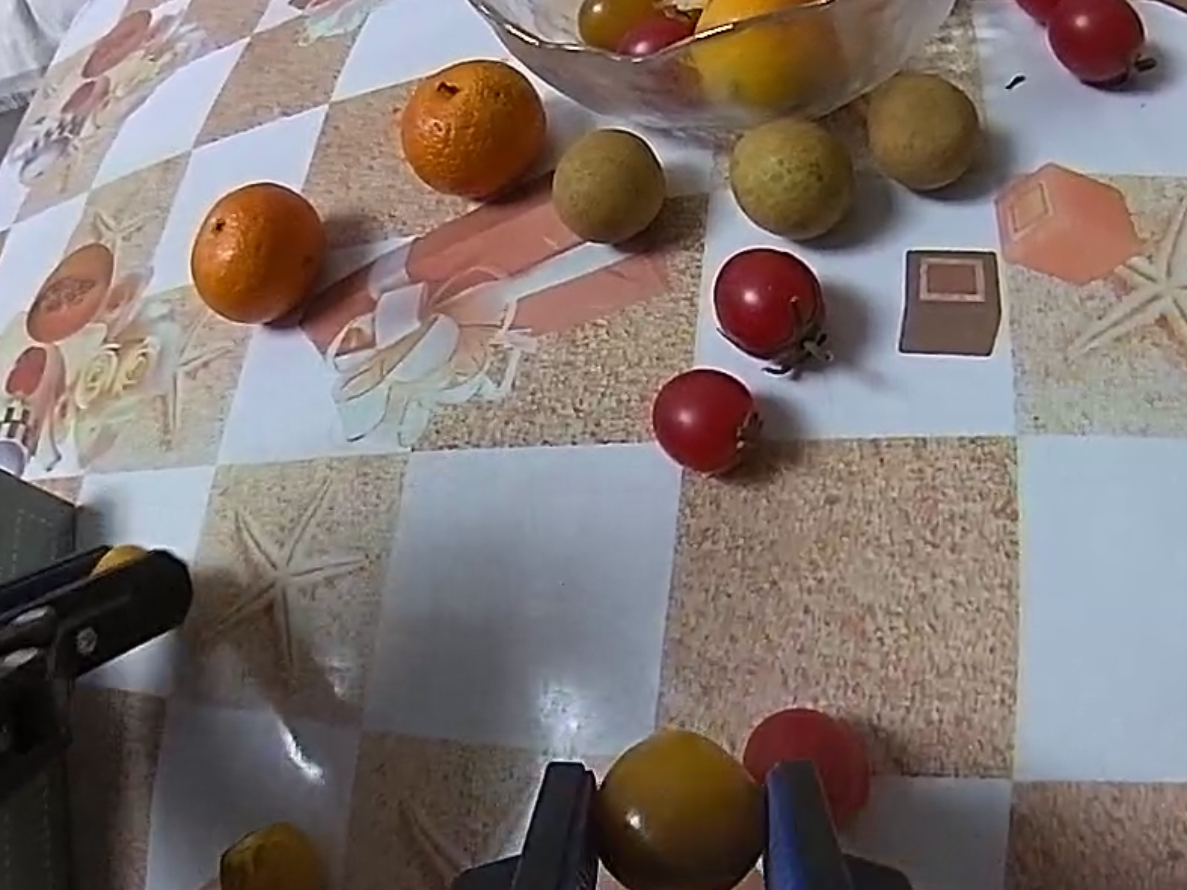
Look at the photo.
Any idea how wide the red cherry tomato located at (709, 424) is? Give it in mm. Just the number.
19
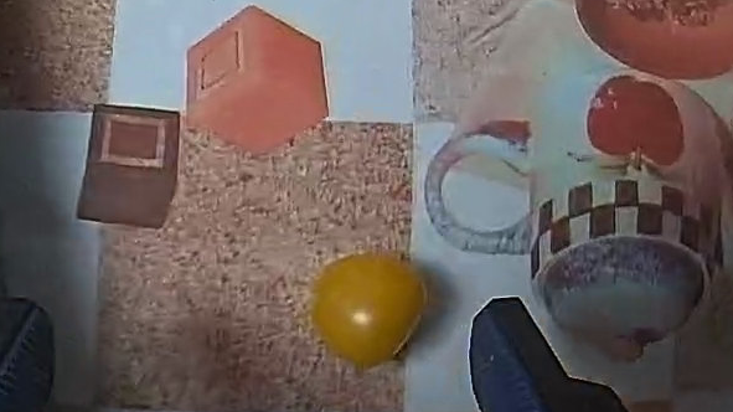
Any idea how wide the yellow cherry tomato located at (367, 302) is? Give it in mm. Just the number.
21
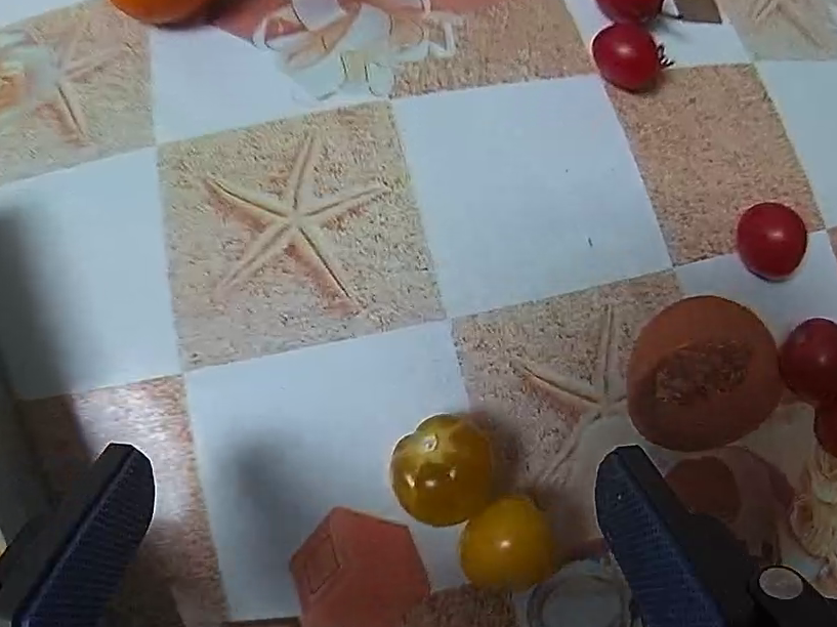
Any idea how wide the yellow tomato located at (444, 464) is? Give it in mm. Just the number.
21
